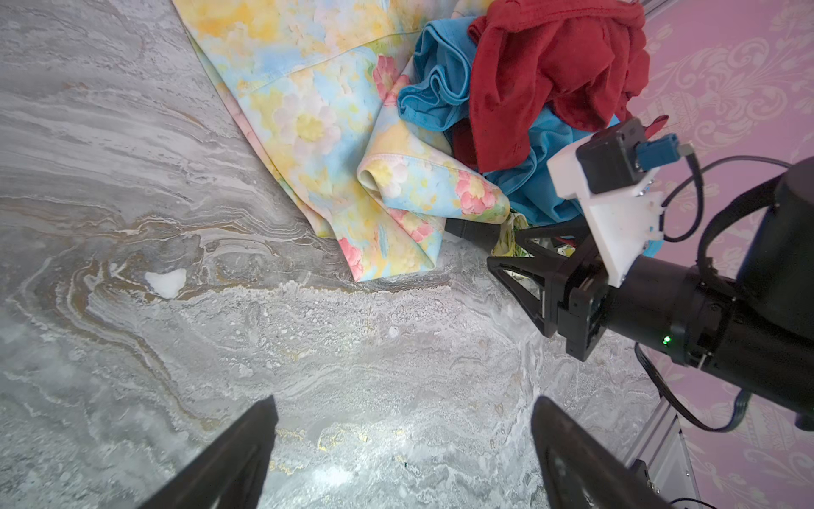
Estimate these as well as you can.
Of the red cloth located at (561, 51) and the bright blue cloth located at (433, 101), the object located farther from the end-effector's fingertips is the red cloth.
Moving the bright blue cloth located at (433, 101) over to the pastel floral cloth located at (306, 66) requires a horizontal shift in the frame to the left.
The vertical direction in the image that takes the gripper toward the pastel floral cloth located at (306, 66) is up.
